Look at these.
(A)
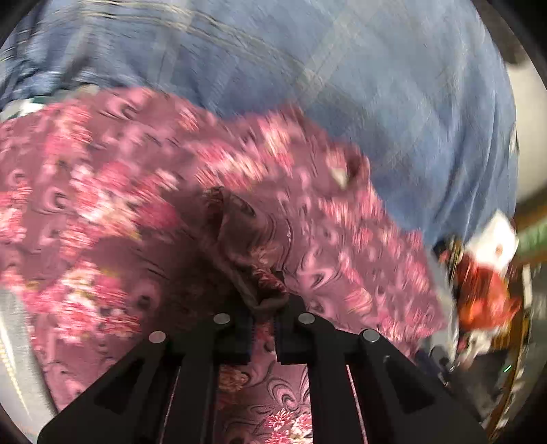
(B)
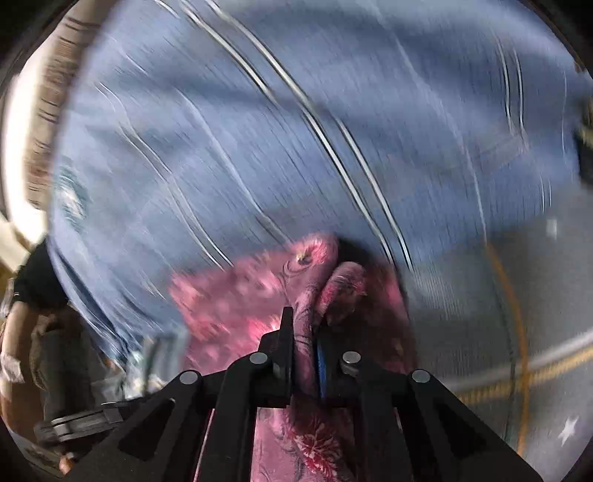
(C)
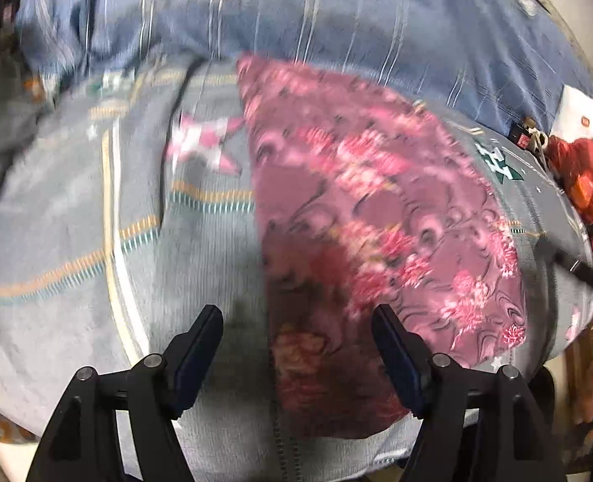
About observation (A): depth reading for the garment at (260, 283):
3.6 inches
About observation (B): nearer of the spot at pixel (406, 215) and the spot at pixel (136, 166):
the spot at pixel (406, 215)
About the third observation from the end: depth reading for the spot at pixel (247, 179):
6.6 inches
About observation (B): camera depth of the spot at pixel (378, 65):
3.9 inches
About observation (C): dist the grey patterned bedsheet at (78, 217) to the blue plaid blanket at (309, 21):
16.5 inches
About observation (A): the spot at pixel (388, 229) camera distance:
10.8 inches
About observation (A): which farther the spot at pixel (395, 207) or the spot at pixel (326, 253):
the spot at pixel (395, 207)
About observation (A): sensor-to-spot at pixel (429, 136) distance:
8.5 inches
